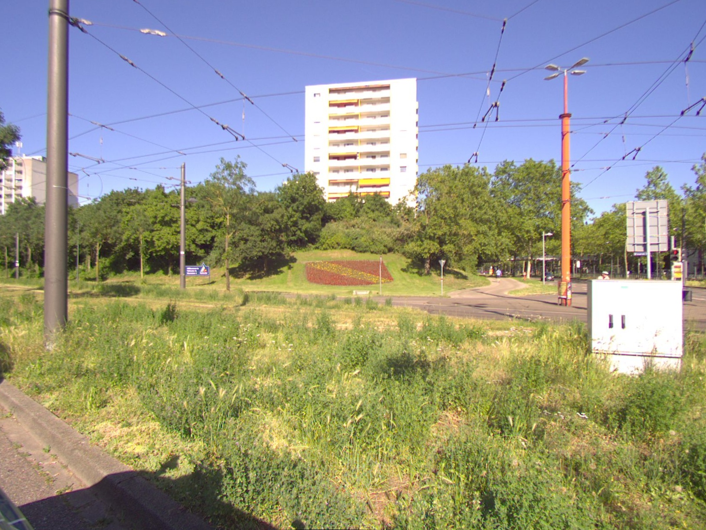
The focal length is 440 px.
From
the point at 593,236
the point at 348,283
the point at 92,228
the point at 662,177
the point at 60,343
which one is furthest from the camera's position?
the point at 593,236

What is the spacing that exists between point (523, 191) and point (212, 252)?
4894 cm

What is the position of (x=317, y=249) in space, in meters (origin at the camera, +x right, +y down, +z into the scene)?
(-4.47, -1.83, 54.69)

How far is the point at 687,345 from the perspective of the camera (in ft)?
21.2

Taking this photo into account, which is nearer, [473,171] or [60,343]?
[60,343]

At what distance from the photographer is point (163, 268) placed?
59.4 m

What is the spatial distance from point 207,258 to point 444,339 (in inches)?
1997

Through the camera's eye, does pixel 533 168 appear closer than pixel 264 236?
No

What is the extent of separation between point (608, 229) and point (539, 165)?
785 inches

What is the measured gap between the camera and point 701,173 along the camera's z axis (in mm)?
46695

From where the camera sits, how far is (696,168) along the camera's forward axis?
4712cm

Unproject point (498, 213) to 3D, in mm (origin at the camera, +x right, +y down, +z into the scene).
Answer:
(22424, -7777, 69385)

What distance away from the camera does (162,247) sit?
1956 inches

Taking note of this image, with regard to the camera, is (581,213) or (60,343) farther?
(581,213)

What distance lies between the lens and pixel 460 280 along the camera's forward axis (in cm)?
5044

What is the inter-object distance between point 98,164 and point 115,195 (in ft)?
160

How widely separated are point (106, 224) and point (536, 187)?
200 feet

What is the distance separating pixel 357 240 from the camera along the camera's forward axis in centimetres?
5361

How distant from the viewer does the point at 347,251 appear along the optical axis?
5436 centimetres

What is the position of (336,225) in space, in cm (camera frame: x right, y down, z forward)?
(-226, -500, 5677)

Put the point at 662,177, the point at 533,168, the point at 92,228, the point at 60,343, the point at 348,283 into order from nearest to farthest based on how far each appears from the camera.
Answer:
1. the point at 60,343
2. the point at 92,228
3. the point at 348,283
4. the point at 662,177
5. the point at 533,168

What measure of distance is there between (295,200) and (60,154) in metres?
45.1

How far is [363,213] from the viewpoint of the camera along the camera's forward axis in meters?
64.1
